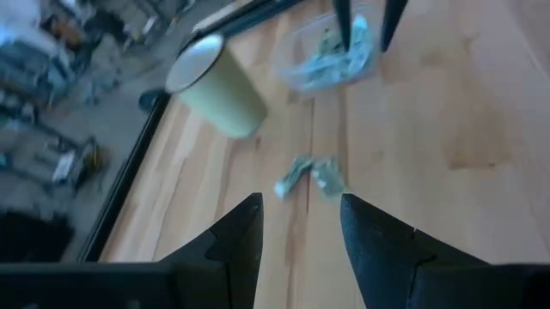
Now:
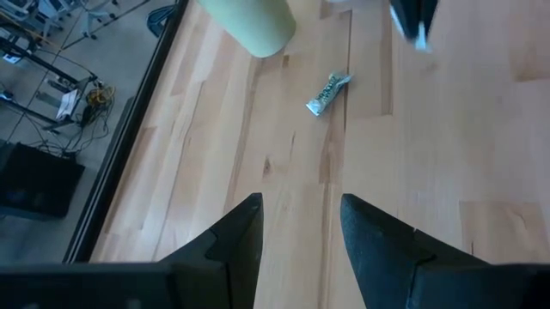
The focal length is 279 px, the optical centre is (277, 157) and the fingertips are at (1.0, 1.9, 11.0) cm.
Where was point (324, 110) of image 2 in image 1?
[289, 192]
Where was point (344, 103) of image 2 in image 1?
[306, 186]
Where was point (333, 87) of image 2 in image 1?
[297, 170]
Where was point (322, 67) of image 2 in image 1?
[288, 150]
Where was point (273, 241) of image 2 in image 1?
out of view
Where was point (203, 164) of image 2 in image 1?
[180, 241]
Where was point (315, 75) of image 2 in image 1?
[282, 157]
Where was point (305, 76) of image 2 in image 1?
[273, 159]
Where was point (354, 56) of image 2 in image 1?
[316, 141]
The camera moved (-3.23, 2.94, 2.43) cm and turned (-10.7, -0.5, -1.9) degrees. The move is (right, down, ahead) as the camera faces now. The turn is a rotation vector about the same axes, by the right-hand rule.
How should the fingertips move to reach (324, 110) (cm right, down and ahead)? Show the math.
In image 1: (289, 192)
Lens distortion: small
Without the rotation = (289, 192) rotated by (10.7, 0.5, 1.9) degrees = (291, 140)
Shift in x = 291 - 324 = -33 px
Pixels from centre = 291 - 277 = 14 px
Depth = (focal length * move right - pixels from centre * move ahead) / shift = (279 * (-3.23) - 14 * 2.43) / (-33) = (-901.17 - 34.02) / (-33) = -935.19 / (-33) = 28.3 cm
Right of the camera = (x - centre x) * depth / focal length = (324 - 277) * 28.3 / 279 = 4.8 cm
Down from the camera = (y - centre y) * depth / focal length = (110 - 157) * 28.3 / 279 = -4.8 cm
From the fingertips = (right, down, depth) - fingertips = (4.8, -4.8, 28.3) - (1.0, 1.9, 11.0) = (3.8, -6.7, 17.3) cm
Between the fingers? no
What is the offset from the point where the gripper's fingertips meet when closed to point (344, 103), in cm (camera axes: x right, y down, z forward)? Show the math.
In image 1: (306, 186)
Lens distortion: small
Without the rotation = (306, 186) rotated by (10.7, 0.5, 1.9) degrees = (308, 135)
Shift in x = 308 - 344 = -36 px
Pixels from centre = 308 - 277 = 31 px
Depth = (focal length * move right - pixels from centre * move ahead) / shift = (279 * (-3.23) - 31 * 2.43) / (-36) = (-901.17 - 75.33) / (-36) = -976.5 / (-36) = 27.1 cm
Right of the camera = (x - centre x) * depth / focal length = (344 - 277) * 27.1 / 279 = 6.5 cm
Down from the camera = (y - centre y) * depth / focal length = (103 - 157) * 27.1 / 279 = -5.2 cm
From the fingertips = (right, down, depth) - fingertips = (6.5, -5.2, 27.1) - (1.0, 1.9, 11.0) = (5.5, -7.1, 16.1) cm
Between the fingers? no
